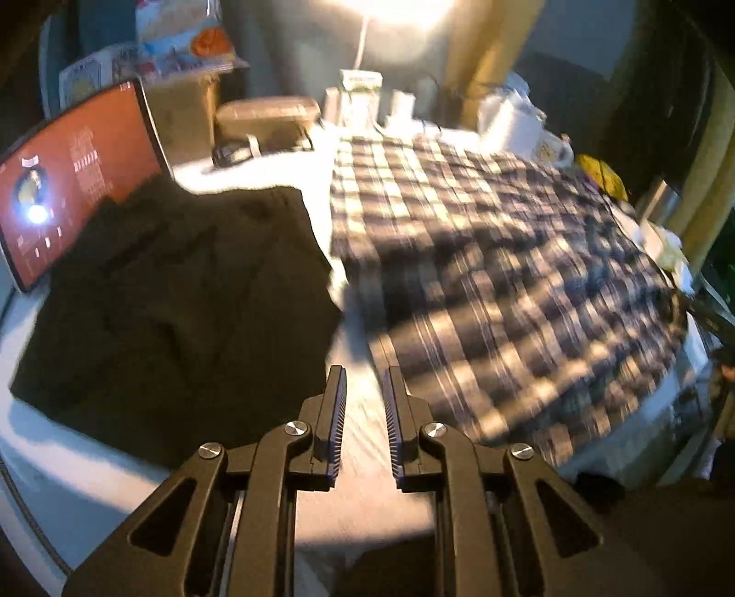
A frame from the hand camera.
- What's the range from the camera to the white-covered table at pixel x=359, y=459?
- 14.6 cm.
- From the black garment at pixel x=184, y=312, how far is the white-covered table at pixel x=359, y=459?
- 15.2 cm.
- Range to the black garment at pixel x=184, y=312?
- 17.1 cm.
